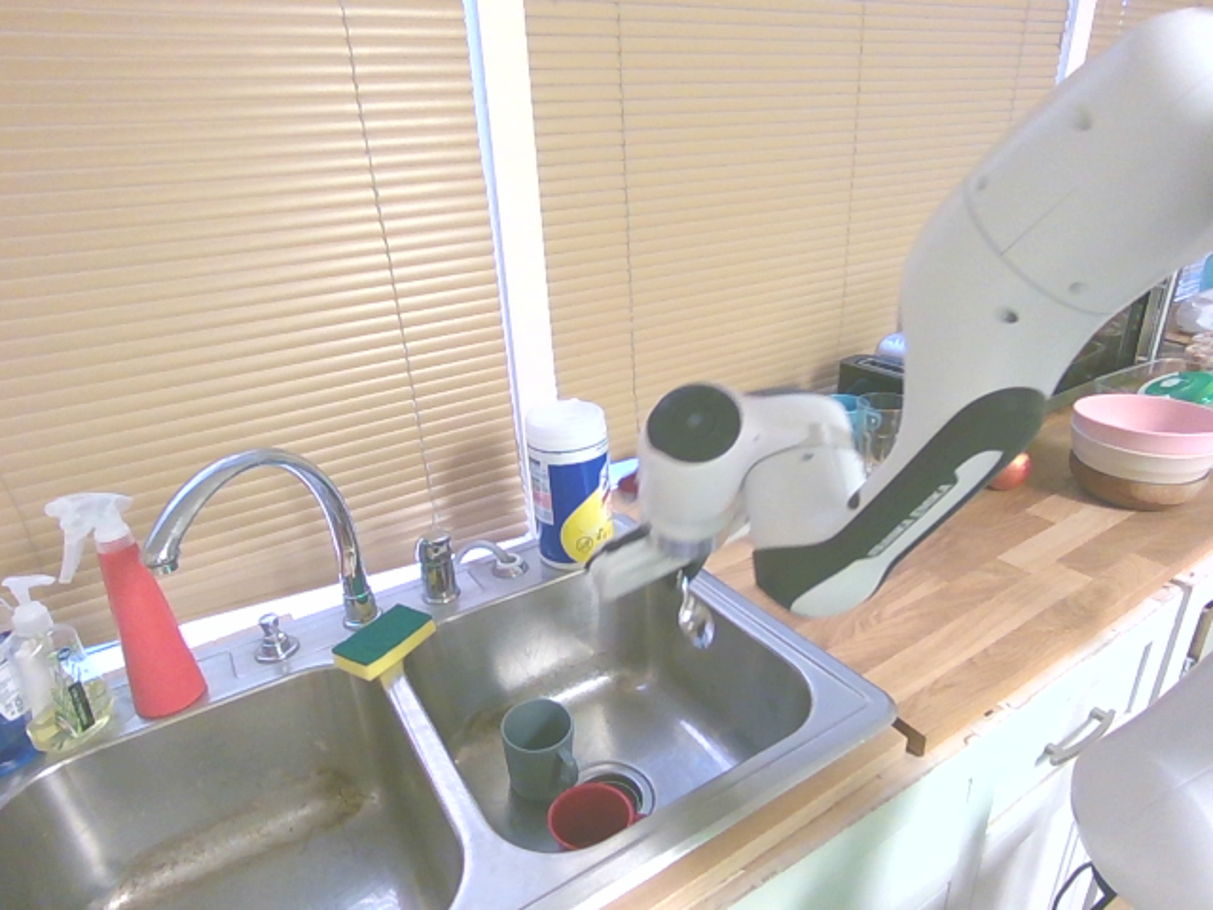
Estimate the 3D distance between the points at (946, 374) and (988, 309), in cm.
4.3
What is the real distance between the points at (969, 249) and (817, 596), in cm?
25.7
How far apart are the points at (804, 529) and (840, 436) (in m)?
0.091
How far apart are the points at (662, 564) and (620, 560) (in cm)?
5.3
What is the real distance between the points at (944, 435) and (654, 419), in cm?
20.4
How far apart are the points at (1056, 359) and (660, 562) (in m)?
0.391
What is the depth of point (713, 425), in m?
0.545
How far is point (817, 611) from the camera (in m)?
0.559
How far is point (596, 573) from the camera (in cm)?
69.5
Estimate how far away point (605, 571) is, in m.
0.687
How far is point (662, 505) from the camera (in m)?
0.582
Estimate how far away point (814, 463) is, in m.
0.562
